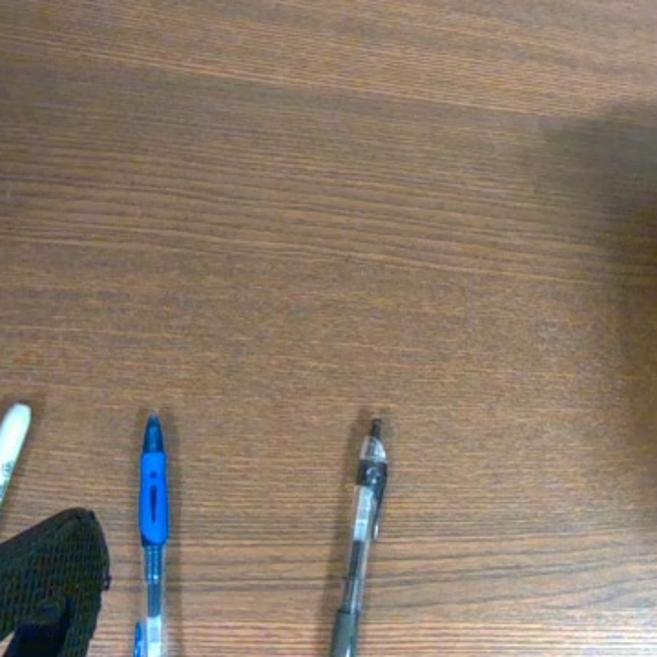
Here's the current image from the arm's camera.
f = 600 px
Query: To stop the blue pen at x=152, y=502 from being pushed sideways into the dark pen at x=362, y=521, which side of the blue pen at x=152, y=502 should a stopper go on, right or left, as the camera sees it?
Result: right
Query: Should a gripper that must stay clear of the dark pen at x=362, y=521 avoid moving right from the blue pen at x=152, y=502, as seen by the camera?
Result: yes
